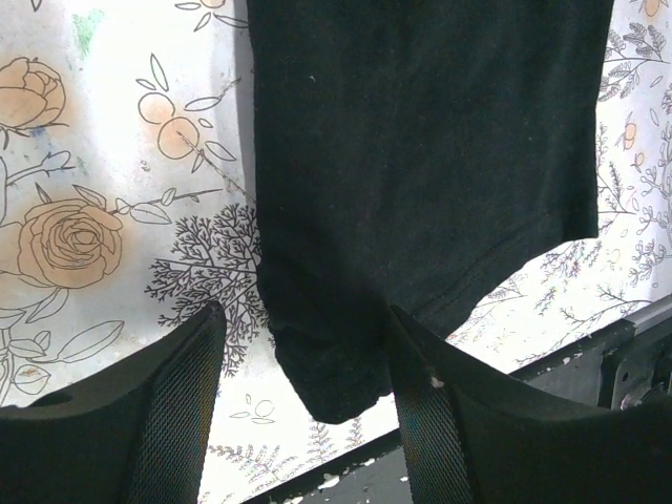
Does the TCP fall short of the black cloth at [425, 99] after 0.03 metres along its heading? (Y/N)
Y
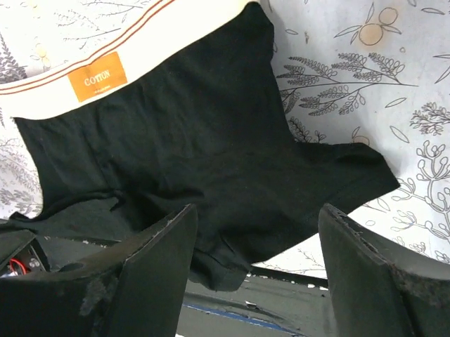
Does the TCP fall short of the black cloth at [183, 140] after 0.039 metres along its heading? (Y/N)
Y
